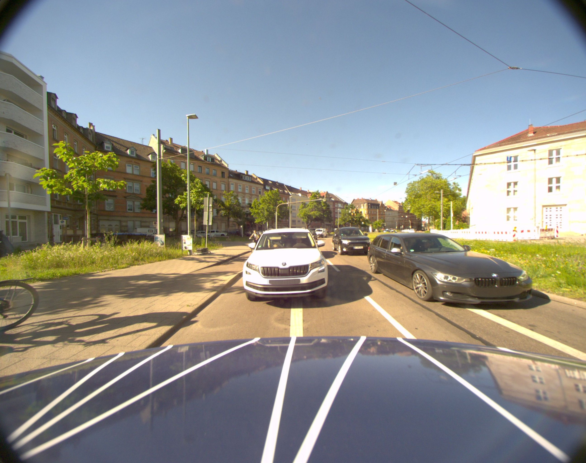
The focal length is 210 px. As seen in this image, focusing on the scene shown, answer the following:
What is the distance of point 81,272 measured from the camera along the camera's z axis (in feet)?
24.5

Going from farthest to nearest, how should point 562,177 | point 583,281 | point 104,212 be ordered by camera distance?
point 104,212, point 562,177, point 583,281

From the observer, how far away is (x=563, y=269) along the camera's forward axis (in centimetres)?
606

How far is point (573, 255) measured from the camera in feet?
28.1

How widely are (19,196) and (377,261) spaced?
33.1m

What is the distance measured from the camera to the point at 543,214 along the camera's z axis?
26.8 meters

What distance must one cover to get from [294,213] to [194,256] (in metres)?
67.8

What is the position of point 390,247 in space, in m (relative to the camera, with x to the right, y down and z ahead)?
(2.79, 0.40, 5.95)

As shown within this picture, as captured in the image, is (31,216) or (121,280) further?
(31,216)

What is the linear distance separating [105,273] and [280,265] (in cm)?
742

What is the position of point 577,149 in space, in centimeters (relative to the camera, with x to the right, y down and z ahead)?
(3420, -1016, 2487)

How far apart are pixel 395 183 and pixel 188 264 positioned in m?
18.7

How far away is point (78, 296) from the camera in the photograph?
503 cm

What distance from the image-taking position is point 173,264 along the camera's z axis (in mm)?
9735

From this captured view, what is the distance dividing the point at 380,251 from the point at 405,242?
1.02m

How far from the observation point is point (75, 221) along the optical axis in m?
29.0

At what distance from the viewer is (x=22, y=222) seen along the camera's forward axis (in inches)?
907

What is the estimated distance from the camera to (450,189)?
5251 centimetres

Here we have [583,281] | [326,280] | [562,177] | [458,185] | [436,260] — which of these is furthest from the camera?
[458,185]

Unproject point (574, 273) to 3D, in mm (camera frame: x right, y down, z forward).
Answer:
(7180, 1026, 5279)

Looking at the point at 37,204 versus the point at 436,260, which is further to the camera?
the point at 37,204

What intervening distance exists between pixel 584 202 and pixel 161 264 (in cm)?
4390

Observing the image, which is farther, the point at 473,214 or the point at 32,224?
the point at 473,214
